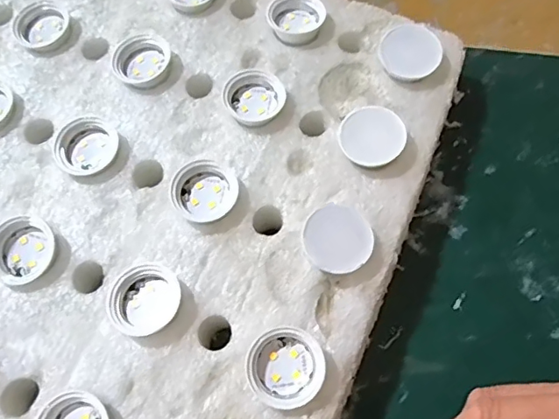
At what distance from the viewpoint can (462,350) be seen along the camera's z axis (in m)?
0.273

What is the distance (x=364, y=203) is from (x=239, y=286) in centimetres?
7.6

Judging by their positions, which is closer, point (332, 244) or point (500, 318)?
point (332, 244)

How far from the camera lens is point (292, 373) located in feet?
0.783

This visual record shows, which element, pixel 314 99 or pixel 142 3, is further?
pixel 142 3

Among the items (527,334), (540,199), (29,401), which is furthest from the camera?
(540,199)

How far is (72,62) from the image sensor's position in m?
0.315

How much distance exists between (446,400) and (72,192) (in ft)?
0.722

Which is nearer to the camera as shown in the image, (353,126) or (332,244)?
(332,244)

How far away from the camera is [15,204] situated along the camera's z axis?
0.915 ft

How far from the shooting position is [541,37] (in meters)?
1.362

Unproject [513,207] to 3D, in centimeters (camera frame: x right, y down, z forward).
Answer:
(13.4, -0.1, 30.2)

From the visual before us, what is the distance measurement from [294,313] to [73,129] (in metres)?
0.160

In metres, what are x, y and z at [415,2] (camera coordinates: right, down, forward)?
(0.390, -0.595, 1.504)

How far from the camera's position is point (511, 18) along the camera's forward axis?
1381 mm

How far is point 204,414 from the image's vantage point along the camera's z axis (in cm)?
23.2

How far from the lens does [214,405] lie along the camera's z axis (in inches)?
9.21

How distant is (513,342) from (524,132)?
0.426 ft

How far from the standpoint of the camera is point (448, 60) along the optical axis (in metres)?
0.302

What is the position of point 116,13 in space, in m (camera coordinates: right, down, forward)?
(-0.101, -0.122, 0.327)

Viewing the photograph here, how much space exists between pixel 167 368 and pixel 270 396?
4.9 cm

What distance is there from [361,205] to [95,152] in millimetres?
147

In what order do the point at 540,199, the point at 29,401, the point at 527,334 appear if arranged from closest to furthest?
the point at 29,401, the point at 527,334, the point at 540,199
